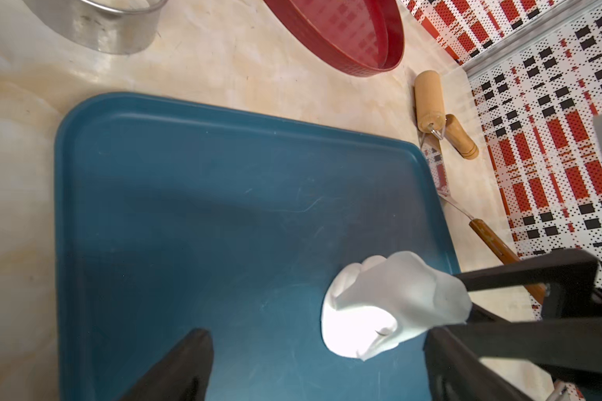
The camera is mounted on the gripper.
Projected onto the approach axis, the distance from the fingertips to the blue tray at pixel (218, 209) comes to 3.3in.
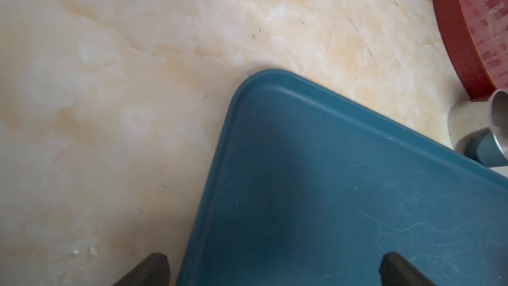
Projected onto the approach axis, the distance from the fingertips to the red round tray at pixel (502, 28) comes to 11.3in.
